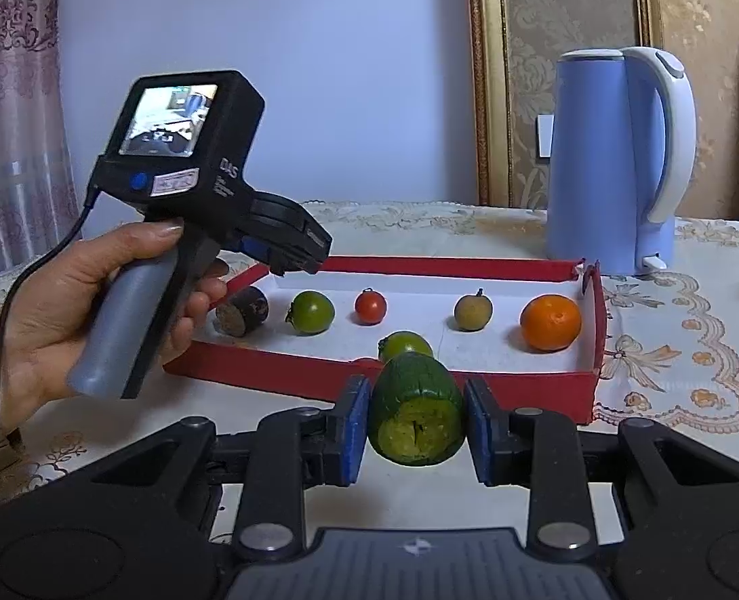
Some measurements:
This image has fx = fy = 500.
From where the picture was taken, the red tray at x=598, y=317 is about 327 millimetres away.
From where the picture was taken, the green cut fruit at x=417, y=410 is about 120 millimetres away.
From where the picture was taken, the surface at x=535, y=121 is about 973 millimetres away.
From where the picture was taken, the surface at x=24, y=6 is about 1082 millimetres away.
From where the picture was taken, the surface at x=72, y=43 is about 1222 millimetres away.
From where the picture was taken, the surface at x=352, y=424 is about 107 millimetres away.
